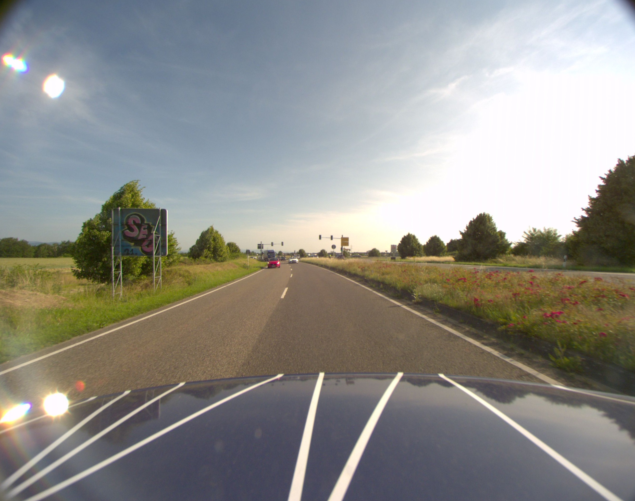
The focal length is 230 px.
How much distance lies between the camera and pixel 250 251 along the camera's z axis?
29.9 meters

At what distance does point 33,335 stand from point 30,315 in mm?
1024

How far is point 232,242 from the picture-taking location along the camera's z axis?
3121 inches

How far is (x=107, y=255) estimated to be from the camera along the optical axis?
1318 centimetres

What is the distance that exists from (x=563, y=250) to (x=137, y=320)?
49263 mm

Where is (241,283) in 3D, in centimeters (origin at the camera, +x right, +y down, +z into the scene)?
(-504, 223, 1551)

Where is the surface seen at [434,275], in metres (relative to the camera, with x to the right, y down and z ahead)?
(5.34, 1.16, 10.40)

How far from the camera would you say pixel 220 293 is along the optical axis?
11.4m

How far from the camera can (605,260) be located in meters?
18.7

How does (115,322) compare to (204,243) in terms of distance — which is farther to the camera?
(204,243)

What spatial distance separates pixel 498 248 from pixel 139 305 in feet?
133

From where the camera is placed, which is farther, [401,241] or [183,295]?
[401,241]

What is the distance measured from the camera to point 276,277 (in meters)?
18.7

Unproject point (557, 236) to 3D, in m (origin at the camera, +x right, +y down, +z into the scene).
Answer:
(42.54, -2.40, 40.19)

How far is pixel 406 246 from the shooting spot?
2573 inches

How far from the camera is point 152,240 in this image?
11.0 m

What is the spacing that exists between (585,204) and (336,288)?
27.5 metres

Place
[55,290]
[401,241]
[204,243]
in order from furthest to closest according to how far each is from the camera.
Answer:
[401,241] > [204,243] > [55,290]

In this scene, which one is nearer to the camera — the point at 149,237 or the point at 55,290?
the point at 55,290

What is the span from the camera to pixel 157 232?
1154cm

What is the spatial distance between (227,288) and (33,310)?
746cm

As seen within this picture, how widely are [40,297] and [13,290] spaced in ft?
2.95

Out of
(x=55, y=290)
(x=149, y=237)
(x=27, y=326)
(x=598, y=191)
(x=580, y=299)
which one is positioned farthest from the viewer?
(x=598, y=191)
